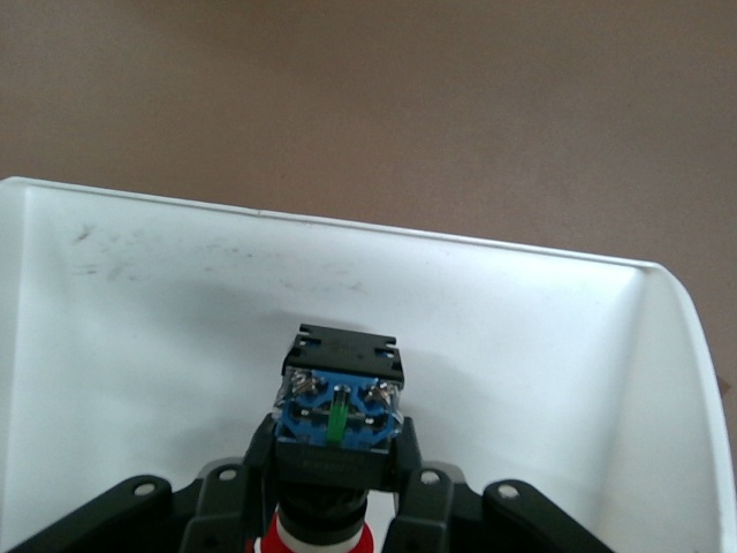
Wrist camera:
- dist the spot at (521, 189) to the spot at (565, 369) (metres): 0.161
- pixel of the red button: (337, 432)
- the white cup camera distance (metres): Not visible.
